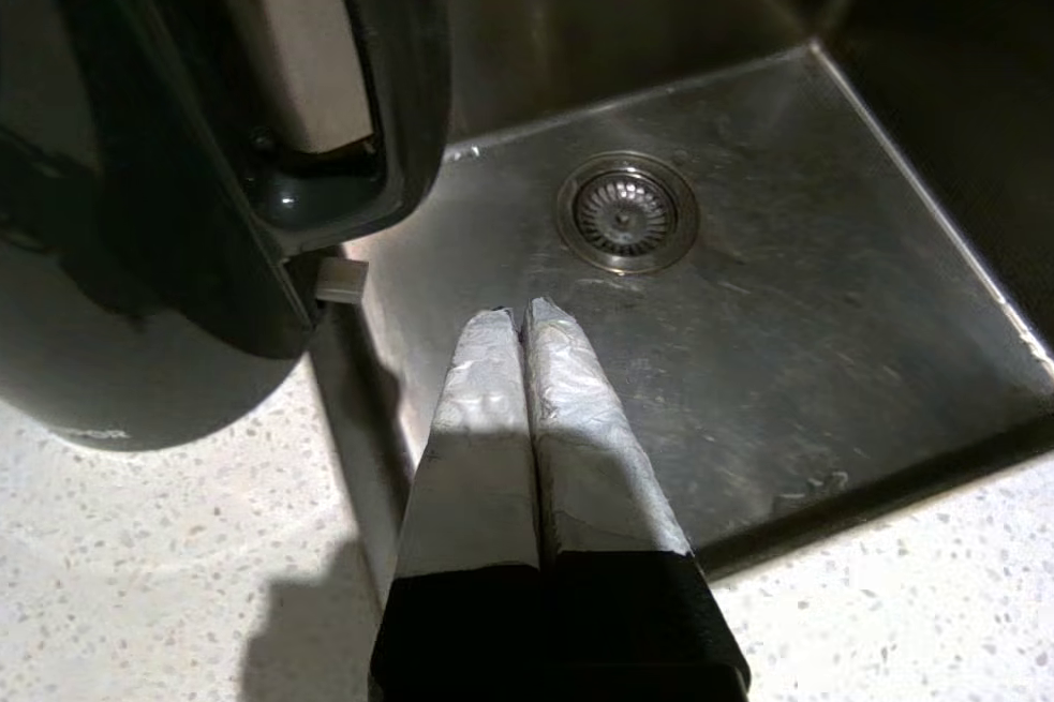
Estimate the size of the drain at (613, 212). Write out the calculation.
True size ≈ 11.5 cm
Edge pixels: (558, 212), (697, 212)
Size in the image = 697 - 558 = 139 px
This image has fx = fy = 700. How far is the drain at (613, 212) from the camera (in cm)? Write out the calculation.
Depth = focal length * true size / size in the image = 700 * 11.5 / 139 = 57.9 cm
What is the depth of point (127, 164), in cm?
15.9
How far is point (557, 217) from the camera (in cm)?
57.8
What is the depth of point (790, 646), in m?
0.241
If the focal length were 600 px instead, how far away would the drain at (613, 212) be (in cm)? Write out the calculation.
Depth = focal length * true size / size in the image = 600 * 11.5 / 139 = 49.6 cm
